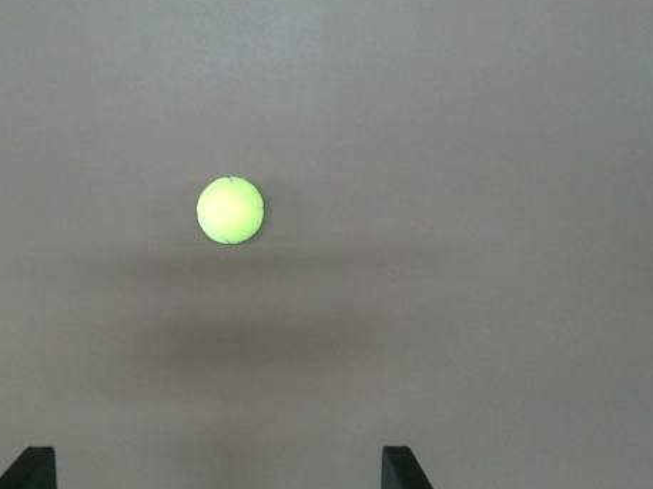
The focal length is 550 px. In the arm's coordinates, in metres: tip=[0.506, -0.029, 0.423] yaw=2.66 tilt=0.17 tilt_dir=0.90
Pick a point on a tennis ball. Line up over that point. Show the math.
Tennis ball: at (230, 204)
Going straight down, the gripper lands at: (256, 210)
Error right in the picture ≈ -0.024 m
Error up in the picture ≈ 0.008 m
Picture right, in the arm's axes = (cos(yaw), sin(yaw)) = (cos(2.66), sin(2.66)) = (-0.886, 0.463)
Picture up, in the arm's axes = (-sin(yaw), cos(yaw)) = (-0.463, -0.886)
Move = error right * picture right + error up * picture up = -0.024 * (-0.886, 0.463) + 0.008 * (-0.463, -0.886) = (0.018, -0.018) m
Goal = tip + move = (0.506, -0.029) + (0.018, -0.018) = (0.524, -0.047) m
Length of the move = sqrt(0.018^2 + (-0.018)^2) = 0.025 m
Lined up already (within 0.02 m)? 0.025 >= 0.02, so no
